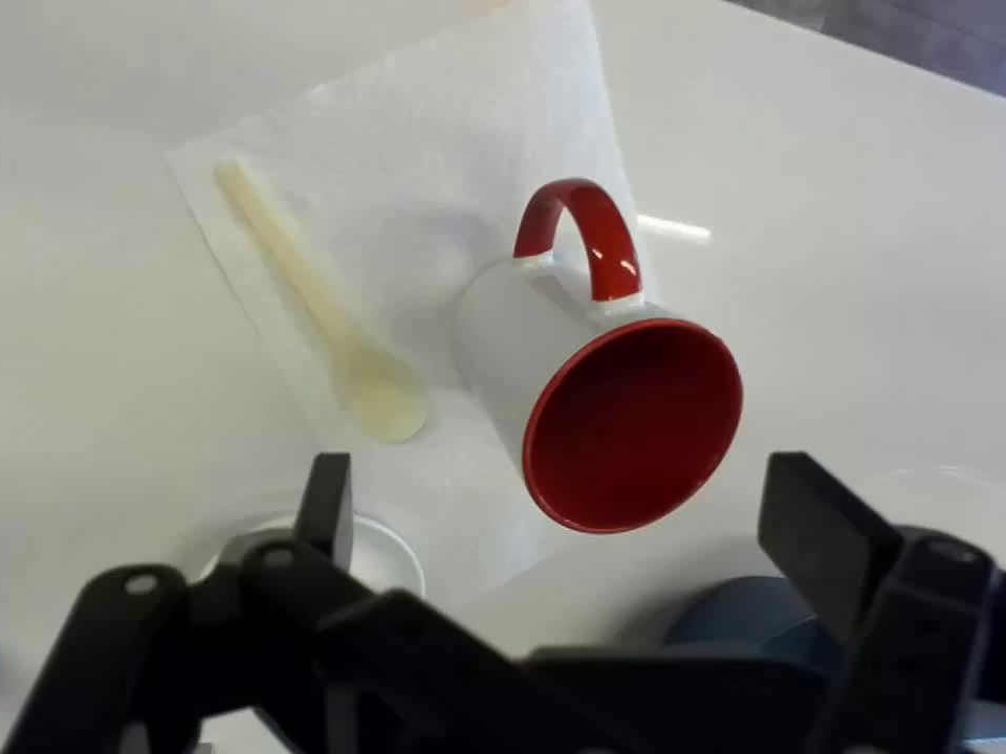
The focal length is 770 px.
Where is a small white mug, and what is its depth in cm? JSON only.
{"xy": [605, 380], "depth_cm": 34.0}
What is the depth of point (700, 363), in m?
0.283
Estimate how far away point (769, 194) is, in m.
0.375
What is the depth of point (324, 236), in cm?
32.6
